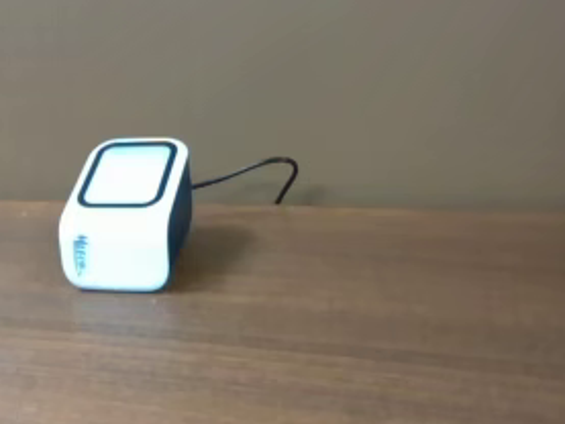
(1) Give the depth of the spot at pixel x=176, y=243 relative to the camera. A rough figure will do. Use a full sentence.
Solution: The distance from the camera to the spot at pixel x=176, y=243 is 517 millimetres.
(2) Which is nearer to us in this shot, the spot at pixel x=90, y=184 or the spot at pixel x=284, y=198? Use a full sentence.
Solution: Comparing the spot at pixel x=90, y=184 with the spot at pixel x=284, y=198, the nearer to the camera is the spot at pixel x=90, y=184.
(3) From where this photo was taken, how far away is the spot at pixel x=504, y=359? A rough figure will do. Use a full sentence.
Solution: The camera sees the spot at pixel x=504, y=359 at a depth of 420 millimetres.
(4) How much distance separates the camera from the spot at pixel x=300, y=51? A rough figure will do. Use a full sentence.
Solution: The spot at pixel x=300, y=51 appears at a camera distance of 606 millimetres.
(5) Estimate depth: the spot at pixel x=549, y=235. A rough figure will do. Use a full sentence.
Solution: From the lens, the spot at pixel x=549, y=235 is about 569 millimetres away.
